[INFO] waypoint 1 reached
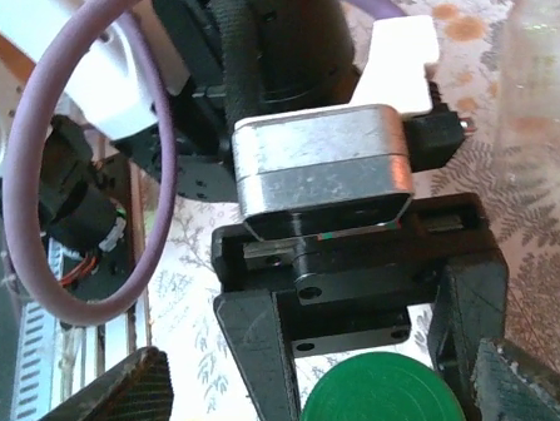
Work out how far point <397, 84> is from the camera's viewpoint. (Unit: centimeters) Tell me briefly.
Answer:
Roughly 12.4 centimeters.
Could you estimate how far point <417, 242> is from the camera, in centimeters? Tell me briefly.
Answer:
Around 16.4 centimeters.
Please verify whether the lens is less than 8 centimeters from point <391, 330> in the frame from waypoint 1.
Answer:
No.
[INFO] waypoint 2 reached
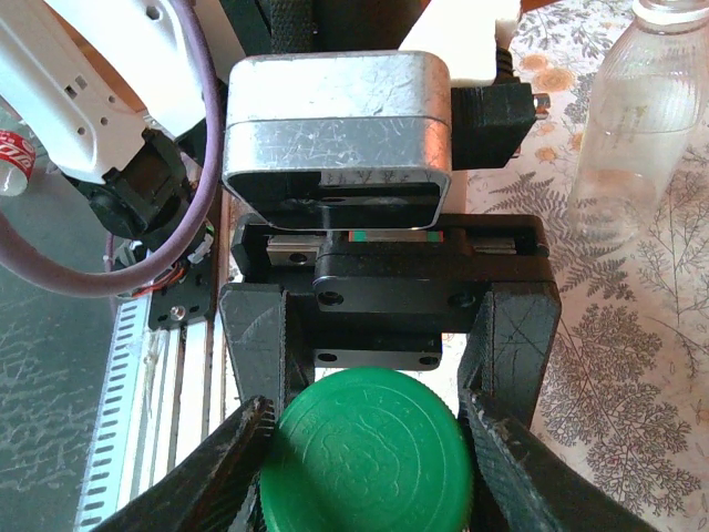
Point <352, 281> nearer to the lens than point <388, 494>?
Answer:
No.
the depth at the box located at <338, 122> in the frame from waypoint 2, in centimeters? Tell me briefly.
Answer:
7.4 centimeters, roughly.
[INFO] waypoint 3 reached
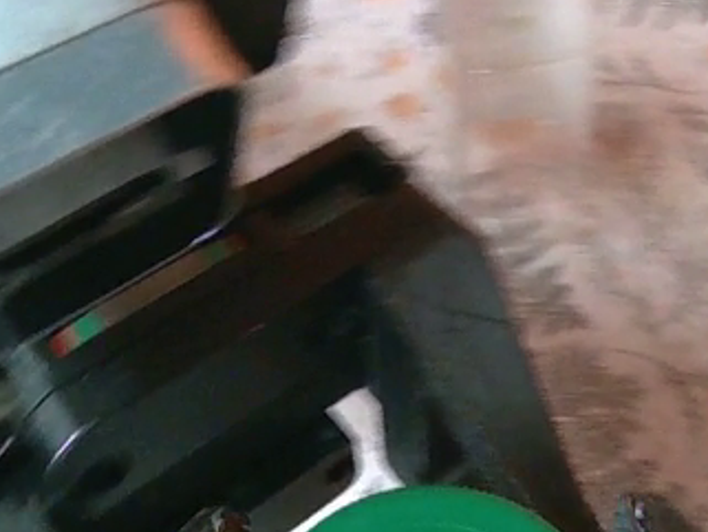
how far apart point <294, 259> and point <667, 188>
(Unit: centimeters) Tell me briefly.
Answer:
33.9 centimeters
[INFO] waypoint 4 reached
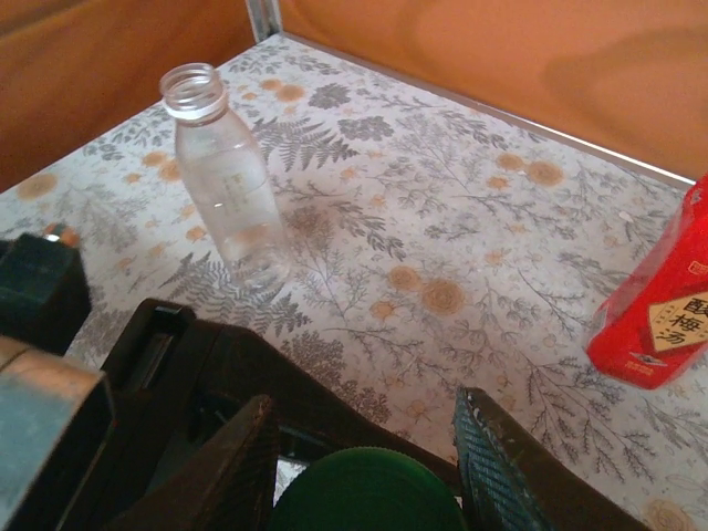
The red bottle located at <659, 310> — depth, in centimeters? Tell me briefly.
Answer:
About 26.2 centimeters from the camera.
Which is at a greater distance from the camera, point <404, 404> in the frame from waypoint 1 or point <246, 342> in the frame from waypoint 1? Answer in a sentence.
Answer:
The farther one is point <246, 342> in the frame from waypoint 1.
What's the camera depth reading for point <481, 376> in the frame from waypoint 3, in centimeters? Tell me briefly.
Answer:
Depth: 12.7 centimeters.
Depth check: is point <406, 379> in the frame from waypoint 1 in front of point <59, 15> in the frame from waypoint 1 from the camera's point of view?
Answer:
Yes.
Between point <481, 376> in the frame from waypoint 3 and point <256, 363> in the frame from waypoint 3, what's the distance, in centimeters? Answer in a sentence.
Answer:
I get 3.4 centimeters.
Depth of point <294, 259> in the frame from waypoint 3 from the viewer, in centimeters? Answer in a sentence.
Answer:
The camera is 13.4 centimeters from point <294, 259> in the frame from waypoint 3.
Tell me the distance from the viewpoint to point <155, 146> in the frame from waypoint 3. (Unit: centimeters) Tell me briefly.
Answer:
Maybe 8.2 centimeters.
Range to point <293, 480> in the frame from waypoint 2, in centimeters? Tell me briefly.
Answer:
Roughly 7.8 centimeters.
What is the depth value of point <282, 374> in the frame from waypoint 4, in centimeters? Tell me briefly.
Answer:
Somewhere near 11.5 centimeters.
